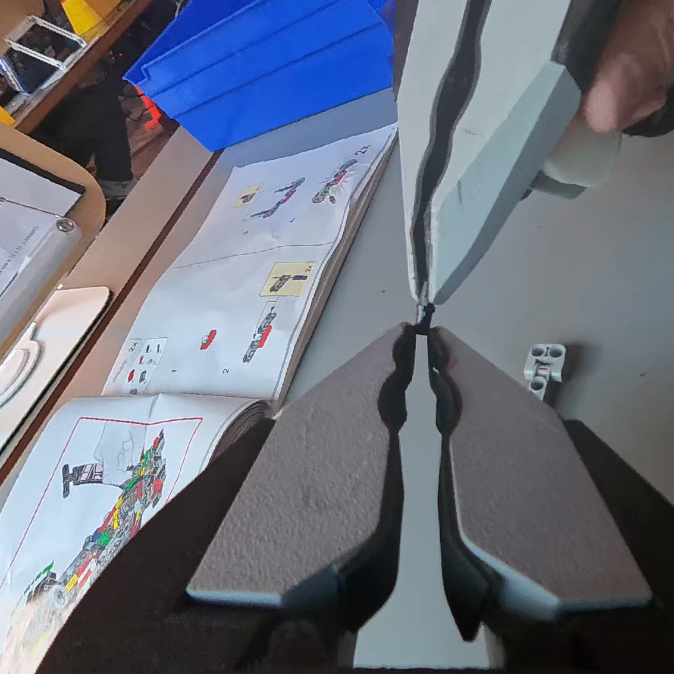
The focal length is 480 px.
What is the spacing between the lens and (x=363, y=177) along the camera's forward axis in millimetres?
361

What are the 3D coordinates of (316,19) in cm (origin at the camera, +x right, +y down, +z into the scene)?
(-0.7, -25.2, 41.6)

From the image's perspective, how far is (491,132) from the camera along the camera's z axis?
118 millimetres

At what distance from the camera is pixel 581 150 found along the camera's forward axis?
137mm

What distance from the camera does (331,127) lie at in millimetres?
470

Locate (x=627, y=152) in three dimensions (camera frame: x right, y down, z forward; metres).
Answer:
(0.156, -0.097, 0.237)

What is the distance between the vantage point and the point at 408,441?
0.216 meters

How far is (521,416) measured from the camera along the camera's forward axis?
0.295 ft

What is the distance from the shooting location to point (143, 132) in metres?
2.982

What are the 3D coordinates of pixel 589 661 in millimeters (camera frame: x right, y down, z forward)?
(31, 39, 50)

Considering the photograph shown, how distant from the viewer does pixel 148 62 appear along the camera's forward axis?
574mm

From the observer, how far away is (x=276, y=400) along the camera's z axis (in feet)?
0.923
